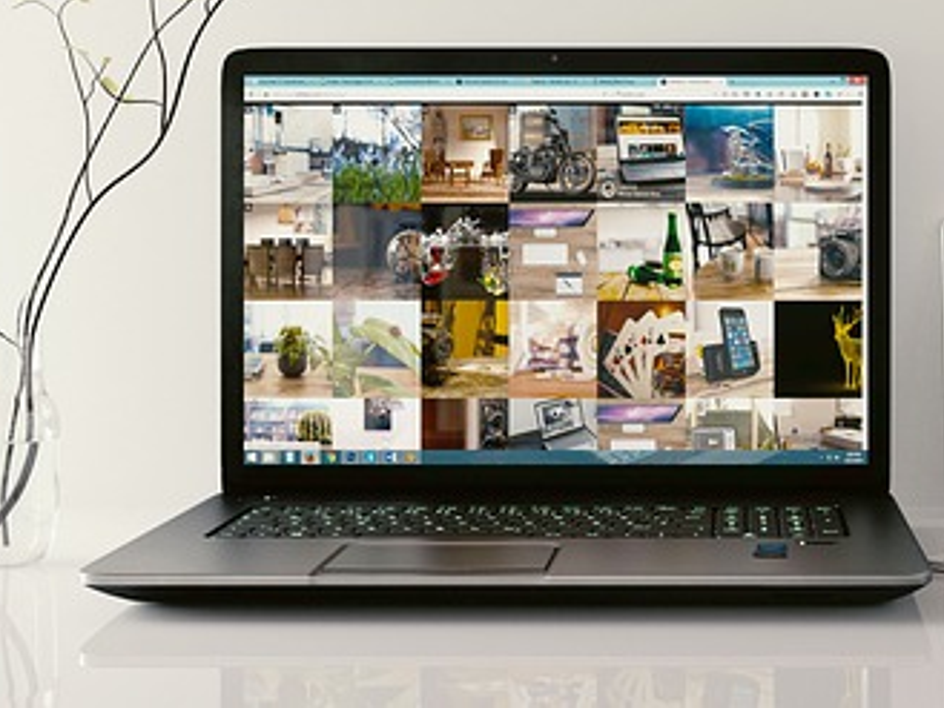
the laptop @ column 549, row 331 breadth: 0.35 m.
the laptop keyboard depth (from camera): 1.79 m.
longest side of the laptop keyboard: 0.37 m.
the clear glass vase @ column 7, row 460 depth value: 1.84 m.
